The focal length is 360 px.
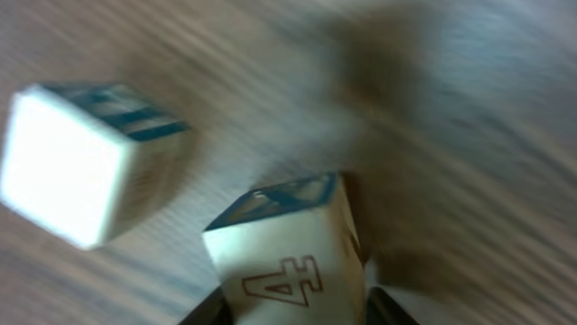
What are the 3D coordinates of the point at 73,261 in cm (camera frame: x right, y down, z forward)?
(-7.8, 3.6, 13.0)

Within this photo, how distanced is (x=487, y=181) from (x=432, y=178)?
0.01m

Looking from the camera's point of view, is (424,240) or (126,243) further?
(126,243)

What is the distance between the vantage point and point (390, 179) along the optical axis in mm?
97

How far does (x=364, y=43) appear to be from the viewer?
0.297 feet

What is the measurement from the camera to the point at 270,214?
7.8 centimetres

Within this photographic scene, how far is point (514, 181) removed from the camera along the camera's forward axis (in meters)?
0.09

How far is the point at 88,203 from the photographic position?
0.09 meters

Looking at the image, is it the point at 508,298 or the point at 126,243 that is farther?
the point at 126,243

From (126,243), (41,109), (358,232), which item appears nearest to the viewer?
(41,109)

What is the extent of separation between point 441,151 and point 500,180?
0.02m

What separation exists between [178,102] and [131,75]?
17 millimetres

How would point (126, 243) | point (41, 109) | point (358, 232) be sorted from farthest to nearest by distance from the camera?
point (126, 243), point (358, 232), point (41, 109)

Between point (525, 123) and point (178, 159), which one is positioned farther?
point (178, 159)

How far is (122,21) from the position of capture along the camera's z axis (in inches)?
4.13

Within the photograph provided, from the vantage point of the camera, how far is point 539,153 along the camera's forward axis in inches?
3.41

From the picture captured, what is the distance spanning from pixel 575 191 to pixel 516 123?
0.074 feet

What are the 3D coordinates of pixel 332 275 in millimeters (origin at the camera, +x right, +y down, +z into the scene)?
(9, 24, 75)

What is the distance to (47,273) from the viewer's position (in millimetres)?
135

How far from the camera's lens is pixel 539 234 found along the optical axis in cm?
9.0

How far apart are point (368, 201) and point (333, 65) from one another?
0.124 ft

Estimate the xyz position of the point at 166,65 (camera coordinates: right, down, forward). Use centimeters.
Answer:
(-3.5, -2.8, 10.5)

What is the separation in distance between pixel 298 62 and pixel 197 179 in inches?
1.82
